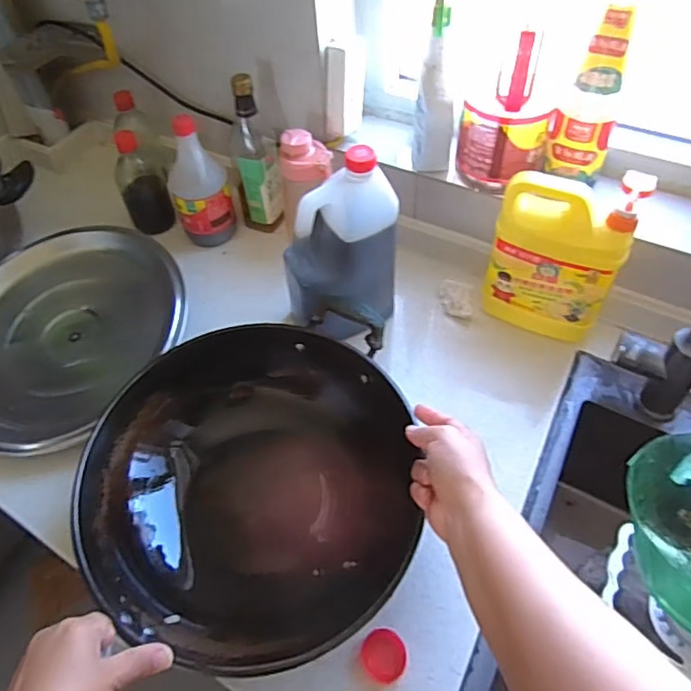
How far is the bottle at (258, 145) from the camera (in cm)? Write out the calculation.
Opposite edges: (242, 73), (265, 231)
True span ≈ 24.3 cm
Apparent span = √((265 - 242)² + (231 - 73)²) = 160 px
Focal length ≈ 560 px
Distance = focal length · true span / apparent span = 560 · 24.3 / 160 = 85.0 cm
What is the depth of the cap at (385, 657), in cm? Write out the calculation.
Opposite edges: (383, 628), (383, 686)
True span ≈ 5.4 cm
Apparent span = 686 - 628 = 58 px
Distance = focal length · true span / apparent span = 560 · 5.4 / 58 = 52.1 cm
